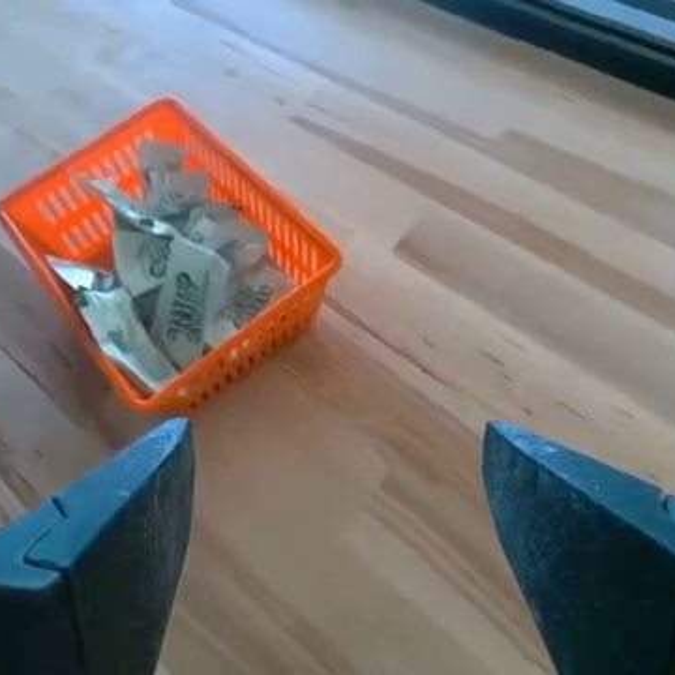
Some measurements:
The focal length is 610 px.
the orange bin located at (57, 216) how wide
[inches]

I'd put it at 4.5 inches.

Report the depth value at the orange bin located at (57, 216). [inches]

About 13.1 inches from the camera.

